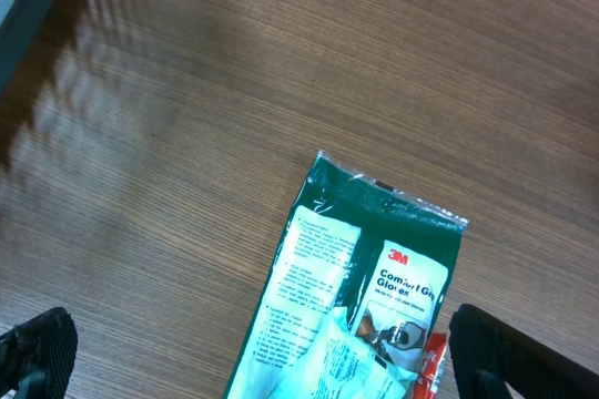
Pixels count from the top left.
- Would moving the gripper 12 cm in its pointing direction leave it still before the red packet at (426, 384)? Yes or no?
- No
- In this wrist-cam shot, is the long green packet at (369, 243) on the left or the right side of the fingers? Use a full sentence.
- With respect to the fingers, the long green packet at (369, 243) is located on the right.
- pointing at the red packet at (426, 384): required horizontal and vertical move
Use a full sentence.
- To point right at the red packet at (426, 384), I need to shift 11.0 cm right and 14.5 cm down.
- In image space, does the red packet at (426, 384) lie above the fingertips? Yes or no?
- No.
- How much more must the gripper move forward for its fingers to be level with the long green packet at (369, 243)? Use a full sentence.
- Looking down the gripper's axis, the fingertips are behind the long green packet at (369, 243) by 15.9 cm.
